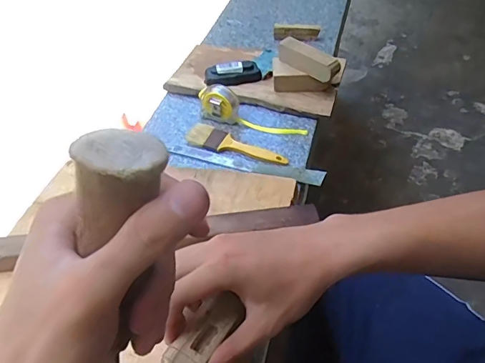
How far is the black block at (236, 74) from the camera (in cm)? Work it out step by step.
Edges: (204, 76), (261, 71)
True size parallel to the image plane: about 11.0 cm
Apparent size = sqrt((261 - 204)^2 + (76 - 71)^2) = 57 px
Focal length: about 420 px
Depth = focal length * true size / apparent size = 420 * 11.0 / 57 = 81.1 cm
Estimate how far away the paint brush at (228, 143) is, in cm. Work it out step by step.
Edges: (187, 132), (289, 162)
True size parallel to the image plane: about 17.6 cm
Apparent size = sqrt((289 - 187)^2 + (162 - 132)^2) = 106 px
Depth = focal length * true size / apparent size = 420 * 17.6 / 106 = 69.7 cm
